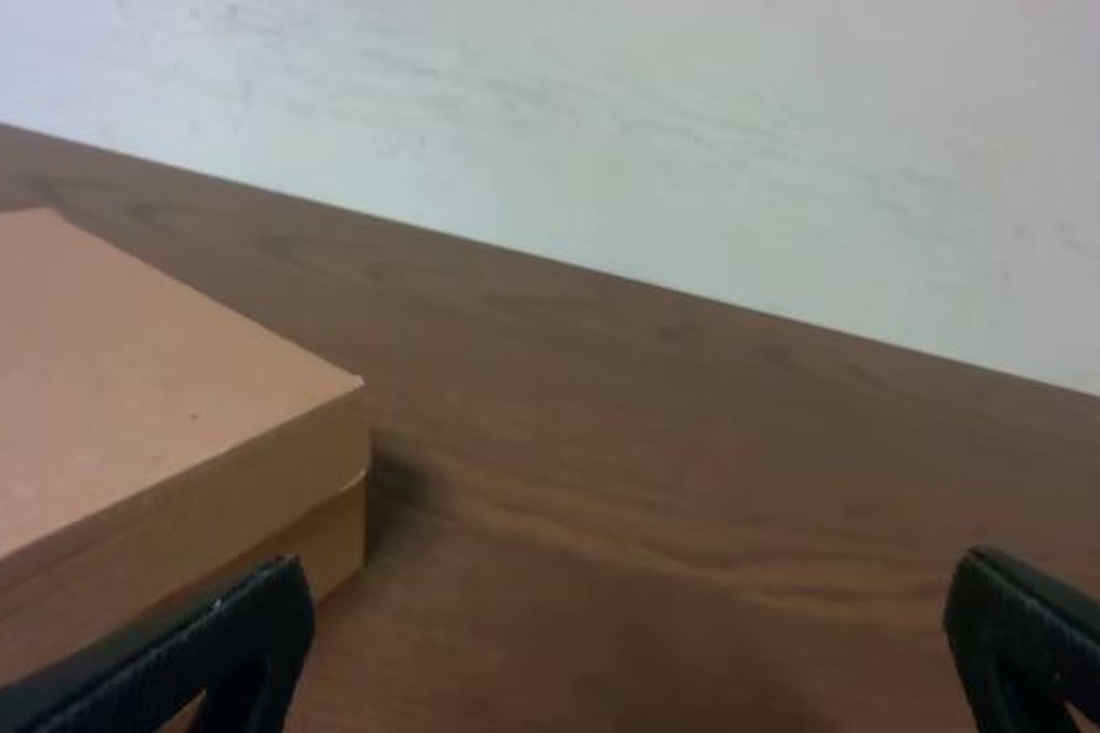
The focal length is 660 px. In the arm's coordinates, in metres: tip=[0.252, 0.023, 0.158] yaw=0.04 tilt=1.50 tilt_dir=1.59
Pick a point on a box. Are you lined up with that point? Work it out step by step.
Box: pixel (174, 444)
Where the gripper would land if it went straight down: below the picture
Error right in the picture ≈ -0.123 m
Error up in the picture ≈ 0.089 m
Picture right, in the arm's axes = (cos(yaw), sin(yaw)) = (cos(0.04), sin(0.04)) = (0.999, 0.040)
Picture up, in the arm's axes = (-sin(yaw), cos(yaw)) = (-0.040, 0.999)
Move = error right × picture right + error up × picture up = -0.123 × (0.999, 0.040) + 0.089 × (-0.040, 0.999) = (-0.126, 0.084) m
Goal = tip + move = (0.252, 0.023) + (-0.126, 0.084) = (0.126, 0.107) m
Distance to move = √((-0.126)² + 0.084²) = 0.151 m
Lined up (within 0.02 m)? 0.151 ≥ 0.02, so no
